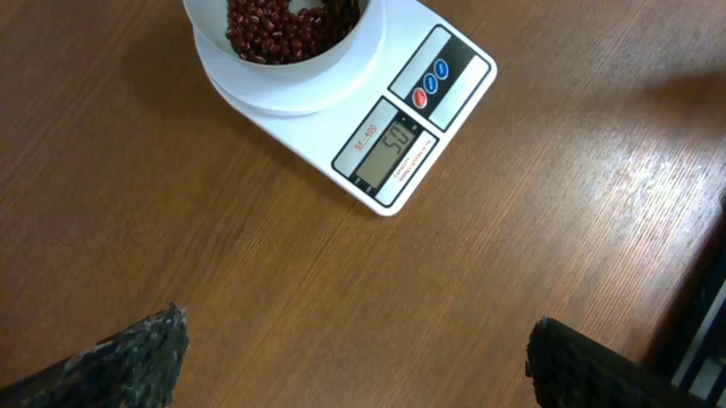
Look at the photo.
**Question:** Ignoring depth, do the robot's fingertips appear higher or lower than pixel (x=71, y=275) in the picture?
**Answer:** lower

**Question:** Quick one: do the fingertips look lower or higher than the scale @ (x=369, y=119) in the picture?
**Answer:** lower

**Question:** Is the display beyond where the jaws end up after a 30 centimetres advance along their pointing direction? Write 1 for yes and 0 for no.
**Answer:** 0

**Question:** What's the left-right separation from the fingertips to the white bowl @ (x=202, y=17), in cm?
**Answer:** left: 10.3 centimetres

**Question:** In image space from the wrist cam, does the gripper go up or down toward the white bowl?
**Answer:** up

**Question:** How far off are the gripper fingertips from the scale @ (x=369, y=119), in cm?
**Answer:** 21.0 centimetres

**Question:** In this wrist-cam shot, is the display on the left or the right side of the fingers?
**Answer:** right

